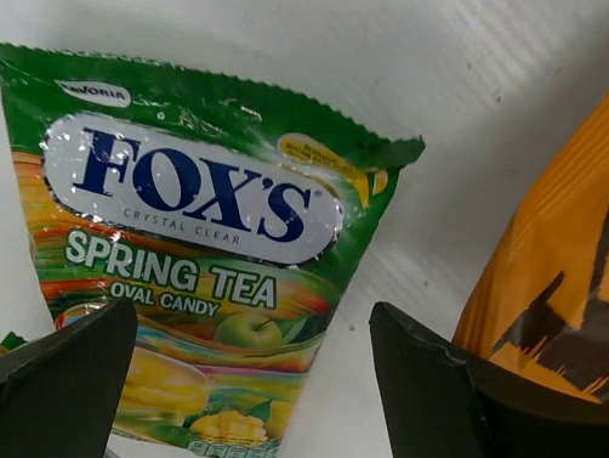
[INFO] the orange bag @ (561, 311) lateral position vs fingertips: right by 0.08 metres
